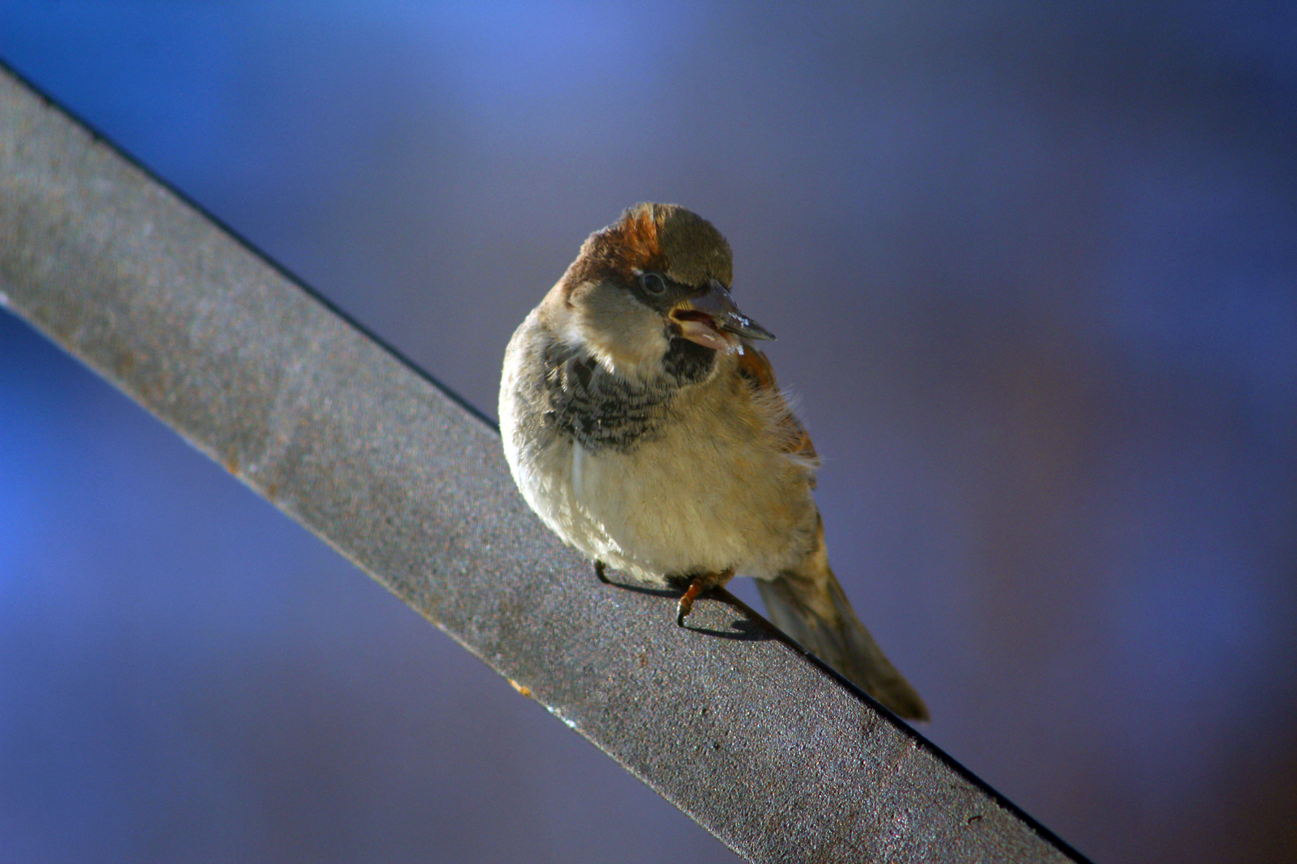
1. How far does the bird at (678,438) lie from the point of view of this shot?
approximately 183 mm
